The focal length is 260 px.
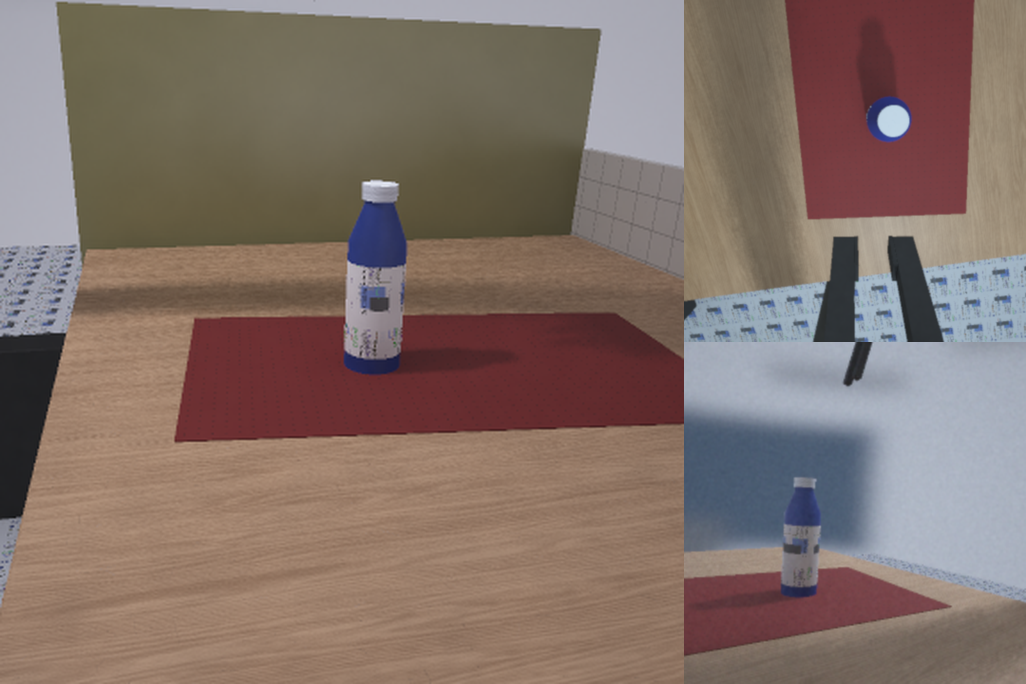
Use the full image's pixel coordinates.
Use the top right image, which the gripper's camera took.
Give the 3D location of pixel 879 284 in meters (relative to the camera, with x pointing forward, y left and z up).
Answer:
(1.542, -0.143, -0.672)

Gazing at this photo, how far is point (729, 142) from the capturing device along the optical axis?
0.434 m

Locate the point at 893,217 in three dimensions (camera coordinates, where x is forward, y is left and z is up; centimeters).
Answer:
(45.2, -6.6, -8.0)

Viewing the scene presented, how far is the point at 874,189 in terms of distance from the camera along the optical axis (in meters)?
0.441

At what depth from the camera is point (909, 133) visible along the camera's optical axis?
418 millimetres

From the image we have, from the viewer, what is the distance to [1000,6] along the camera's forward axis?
14.75 inches

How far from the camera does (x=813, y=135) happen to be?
0.425 metres

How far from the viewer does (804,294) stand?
5.179 feet

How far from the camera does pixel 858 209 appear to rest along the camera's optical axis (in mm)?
450

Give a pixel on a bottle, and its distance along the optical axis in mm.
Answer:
[888,119], 253 mm

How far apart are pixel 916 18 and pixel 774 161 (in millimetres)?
310

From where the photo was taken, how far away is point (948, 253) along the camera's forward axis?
0.463 m
